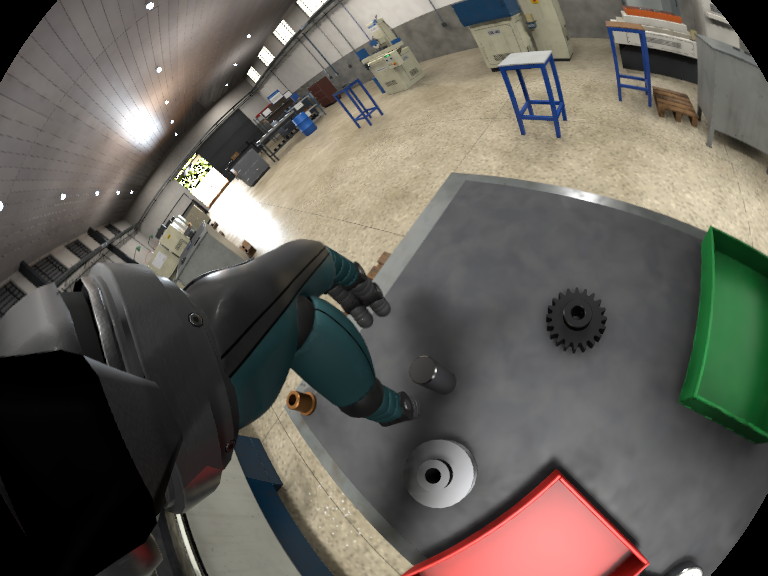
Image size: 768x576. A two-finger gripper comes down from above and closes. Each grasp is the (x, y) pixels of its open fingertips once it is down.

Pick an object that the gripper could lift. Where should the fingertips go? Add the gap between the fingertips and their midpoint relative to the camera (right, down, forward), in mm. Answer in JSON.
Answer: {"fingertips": [[422, 396], [446, 356]], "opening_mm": 50, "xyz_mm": [54, 95, 268]}

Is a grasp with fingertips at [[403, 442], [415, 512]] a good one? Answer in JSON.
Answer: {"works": false, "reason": "slips"}

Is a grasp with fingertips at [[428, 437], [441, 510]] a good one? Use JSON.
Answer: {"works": true}

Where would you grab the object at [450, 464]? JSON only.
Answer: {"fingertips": [[428, 437], [453, 507]]}

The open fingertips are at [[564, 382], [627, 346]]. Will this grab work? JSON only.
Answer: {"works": false, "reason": "misses"}

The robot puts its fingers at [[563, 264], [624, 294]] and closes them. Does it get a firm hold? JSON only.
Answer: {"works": false, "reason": "misses"}

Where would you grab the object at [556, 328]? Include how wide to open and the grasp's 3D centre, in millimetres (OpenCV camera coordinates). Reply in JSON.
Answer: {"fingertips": [[540, 311], [610, 331]], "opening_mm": 90, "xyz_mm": [215, 37, 238]}

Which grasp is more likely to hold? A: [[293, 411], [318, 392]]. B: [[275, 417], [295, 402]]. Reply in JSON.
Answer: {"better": "A", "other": "misses"}

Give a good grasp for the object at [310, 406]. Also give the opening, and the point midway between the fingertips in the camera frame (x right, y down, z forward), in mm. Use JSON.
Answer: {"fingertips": [[302, 419], [309, 388]], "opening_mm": 54, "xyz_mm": [-125, 186, 381]}

